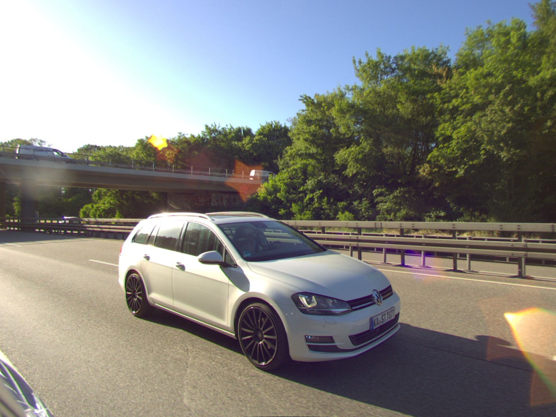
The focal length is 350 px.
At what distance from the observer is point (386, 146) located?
91.6 feet

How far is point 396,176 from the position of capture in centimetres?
2792

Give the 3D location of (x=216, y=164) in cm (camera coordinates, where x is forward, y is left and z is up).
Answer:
(6246, 1098, 764)

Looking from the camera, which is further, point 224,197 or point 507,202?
point 224,197

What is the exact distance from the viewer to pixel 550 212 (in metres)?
24.7

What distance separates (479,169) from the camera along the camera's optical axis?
75.3ft

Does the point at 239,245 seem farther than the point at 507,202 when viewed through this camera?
No

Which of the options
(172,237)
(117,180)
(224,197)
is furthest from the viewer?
(224,197)

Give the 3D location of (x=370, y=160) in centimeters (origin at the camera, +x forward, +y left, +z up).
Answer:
(2780, -751, 378)

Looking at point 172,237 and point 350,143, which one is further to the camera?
point 350,143

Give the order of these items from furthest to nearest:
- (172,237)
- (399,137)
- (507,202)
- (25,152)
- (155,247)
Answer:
(25,152) > (399,137) > (507,202) > (155,247) > (172,237)

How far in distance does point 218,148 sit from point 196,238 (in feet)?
186

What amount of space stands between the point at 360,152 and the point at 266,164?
1587 inches

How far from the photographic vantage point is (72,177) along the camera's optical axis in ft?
117

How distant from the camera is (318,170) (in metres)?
39.6

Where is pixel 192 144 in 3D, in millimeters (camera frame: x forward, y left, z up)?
(60852, 14851, 10844)

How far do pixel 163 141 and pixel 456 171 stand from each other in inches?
1923

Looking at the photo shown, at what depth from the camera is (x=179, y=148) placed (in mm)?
61848

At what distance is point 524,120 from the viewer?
21175 millimetres

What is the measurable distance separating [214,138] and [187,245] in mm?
56690

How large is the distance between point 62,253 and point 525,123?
2461cm

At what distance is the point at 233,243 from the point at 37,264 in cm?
811

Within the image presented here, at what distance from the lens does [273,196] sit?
36.3 metres
